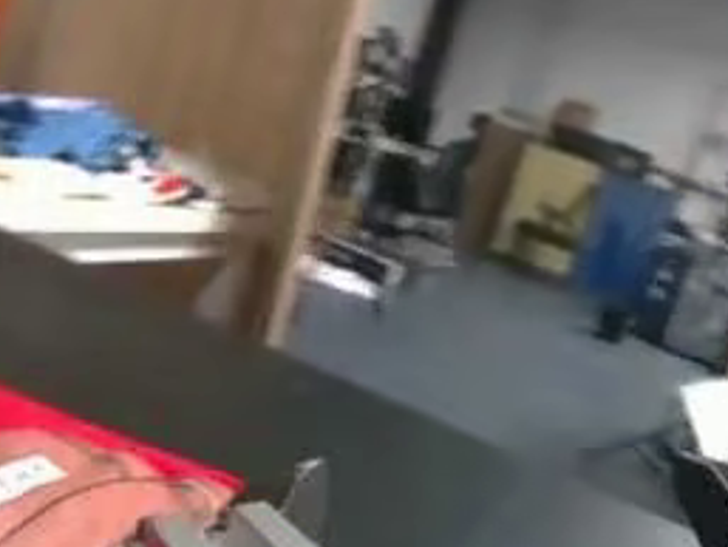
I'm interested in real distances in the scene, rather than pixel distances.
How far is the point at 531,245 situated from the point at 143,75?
14.477ft

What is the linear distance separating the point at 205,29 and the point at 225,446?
1156 mm

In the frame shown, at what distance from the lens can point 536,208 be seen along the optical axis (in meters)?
5.681

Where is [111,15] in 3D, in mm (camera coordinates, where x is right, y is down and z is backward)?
(-406, -420, -1558)

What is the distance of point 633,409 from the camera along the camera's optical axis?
11.969ft

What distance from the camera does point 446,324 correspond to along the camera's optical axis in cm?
399.8

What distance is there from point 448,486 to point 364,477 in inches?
1.84

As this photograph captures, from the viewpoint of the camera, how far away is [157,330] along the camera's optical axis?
53.7 centimetres

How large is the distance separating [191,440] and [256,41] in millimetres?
1098

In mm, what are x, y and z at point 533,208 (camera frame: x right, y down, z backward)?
(1057, -402, -5688)

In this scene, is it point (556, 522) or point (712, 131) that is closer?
point (556, 522)

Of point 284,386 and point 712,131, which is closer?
point 284,386

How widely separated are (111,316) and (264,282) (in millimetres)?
779

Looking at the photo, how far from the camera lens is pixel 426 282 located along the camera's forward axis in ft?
15.104

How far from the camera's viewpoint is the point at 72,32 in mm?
1594

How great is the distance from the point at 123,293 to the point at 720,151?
6.046 metres

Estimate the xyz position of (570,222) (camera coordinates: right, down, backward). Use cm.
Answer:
(126.8, -31.0, -559.8)

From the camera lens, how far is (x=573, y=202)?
559.2cm

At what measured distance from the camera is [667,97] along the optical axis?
613.4 cm

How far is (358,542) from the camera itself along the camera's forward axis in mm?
380
